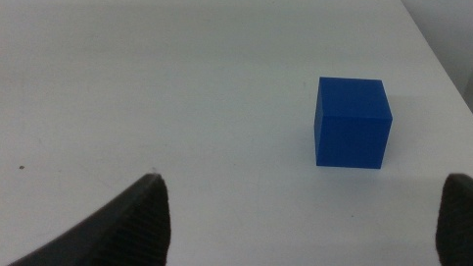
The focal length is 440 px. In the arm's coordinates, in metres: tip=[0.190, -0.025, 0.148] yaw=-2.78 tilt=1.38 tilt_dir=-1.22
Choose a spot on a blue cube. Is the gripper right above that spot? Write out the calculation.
Blue cube: at (353, 121)
Going straight down, the gripper lands: below the image
Gap right in the image ≈ 0.048 m
Gap up in the image ≈ 0.167 m
Image right, in the arm's axes = (cos(yaw), sin(yaw)) = (cos(-2.78), sin(-2.78)) = (-0.935, -0.354)
Image up, in the arm's axes = (-sin(yaw), cos(yaw)) = (0.354, -0.935)
Move = gap right * image right + gap up * image up = 0.048 * (-0.935, -0.354) + 0.167 * (0.354, -0.935) = (0.014, -0.173) m
Goal = tip + move = (0.190, -0.025) + (0.014, -0.173) = (0.204, -0.198) m
Distance to move = sqrt(0.014^2 + (-0.173)^2) = 0.174 m
Lined up (within 0.02 m)? 0.174 >= 0.02, so no
